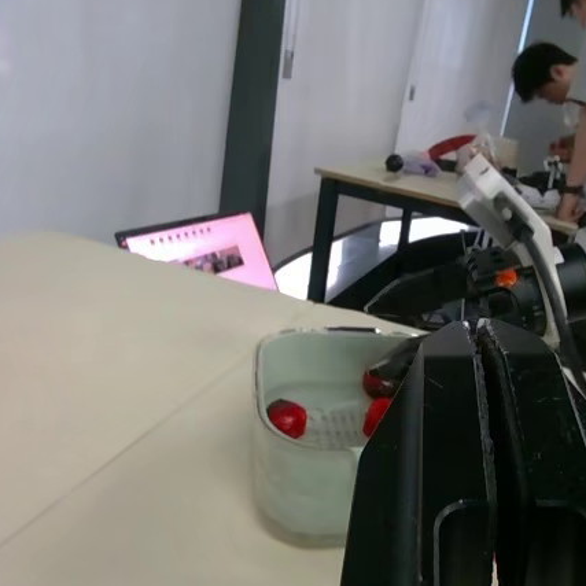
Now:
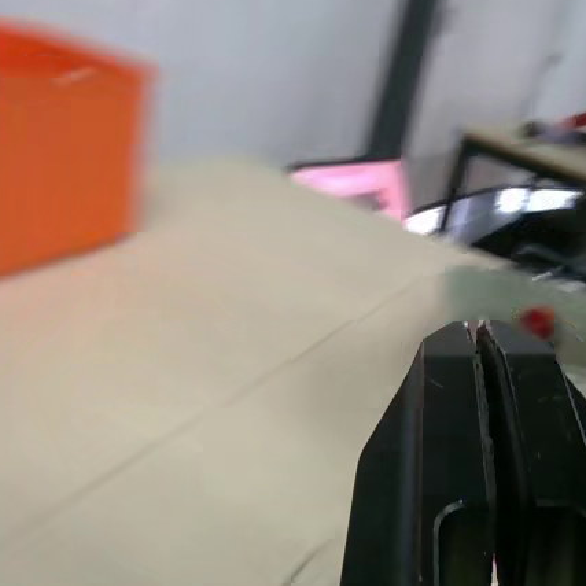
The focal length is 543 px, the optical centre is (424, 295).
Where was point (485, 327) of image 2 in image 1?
on the gripper
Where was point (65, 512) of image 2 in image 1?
out of view
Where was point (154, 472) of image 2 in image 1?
out of view
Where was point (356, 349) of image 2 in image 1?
[170, 460]
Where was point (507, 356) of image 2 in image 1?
on the gripper
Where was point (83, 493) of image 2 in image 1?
out of view
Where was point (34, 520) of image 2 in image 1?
out of view
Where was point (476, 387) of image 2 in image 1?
on the gripper
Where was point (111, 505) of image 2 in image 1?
out of view
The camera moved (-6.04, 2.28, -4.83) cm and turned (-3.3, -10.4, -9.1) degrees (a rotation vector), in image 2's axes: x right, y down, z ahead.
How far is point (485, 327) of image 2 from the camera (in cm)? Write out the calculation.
Match in image 1: it moves with the camera, so can't triangulate
Depth by eye: about 8.5 cm
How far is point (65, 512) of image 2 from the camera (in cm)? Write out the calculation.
Match in image 1: out of view, so can't triangulate
Depth by eye: about 24.9 cm
